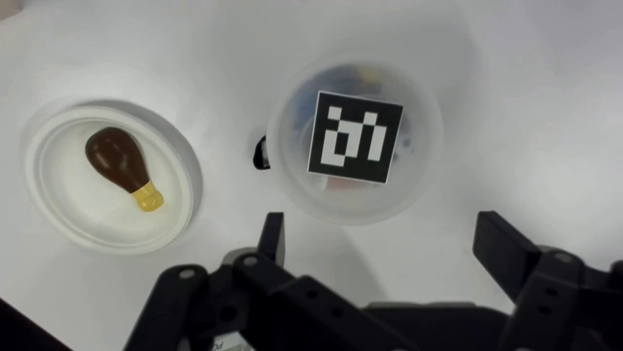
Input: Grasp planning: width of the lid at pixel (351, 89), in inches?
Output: It's about 4.8 inches across.
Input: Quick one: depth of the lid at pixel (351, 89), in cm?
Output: The camera is 23.5 centimeters from the lid at pixel (351, 89).
